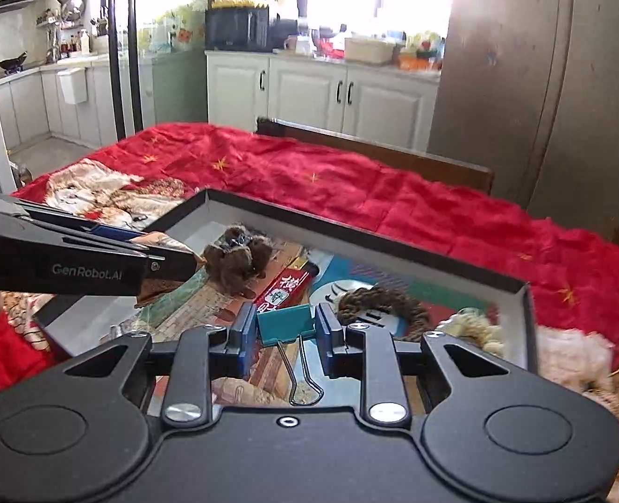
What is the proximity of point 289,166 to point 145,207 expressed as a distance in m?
0.208

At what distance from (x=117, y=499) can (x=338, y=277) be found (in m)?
0.267

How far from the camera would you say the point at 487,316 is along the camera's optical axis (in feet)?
0.865

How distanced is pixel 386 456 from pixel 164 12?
2231 mm

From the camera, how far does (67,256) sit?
0.346ft

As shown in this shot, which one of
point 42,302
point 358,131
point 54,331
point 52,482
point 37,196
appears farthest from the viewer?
point 358,131

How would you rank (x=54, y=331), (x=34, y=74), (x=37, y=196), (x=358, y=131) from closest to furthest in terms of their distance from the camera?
(x=54, y=331) → (x=37, y=196) → (x=358, y=131) → (x=34, y=74)

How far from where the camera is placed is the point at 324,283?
0.951ft

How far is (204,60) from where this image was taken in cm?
196.0

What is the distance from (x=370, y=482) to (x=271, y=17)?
1.987 meters

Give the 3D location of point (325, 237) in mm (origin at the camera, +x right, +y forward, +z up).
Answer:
(15, 313, 13)

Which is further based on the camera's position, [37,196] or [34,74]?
[34,74]

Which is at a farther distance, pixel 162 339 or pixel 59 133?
pixel 59 133

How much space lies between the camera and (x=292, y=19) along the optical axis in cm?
169.7

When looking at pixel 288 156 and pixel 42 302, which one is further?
pixel 288 156

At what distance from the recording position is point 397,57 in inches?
60.32

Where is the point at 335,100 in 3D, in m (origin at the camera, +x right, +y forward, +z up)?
(0.140, 1.636, 0.755)

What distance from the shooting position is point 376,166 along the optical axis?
18.72 inches

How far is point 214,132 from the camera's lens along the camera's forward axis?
1.818 ft

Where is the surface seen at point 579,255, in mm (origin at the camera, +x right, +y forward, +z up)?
(354, 353, -13)

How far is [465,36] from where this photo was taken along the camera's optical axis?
36.89 inches

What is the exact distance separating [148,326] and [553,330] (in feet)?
1.140

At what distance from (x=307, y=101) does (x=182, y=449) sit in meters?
1.843
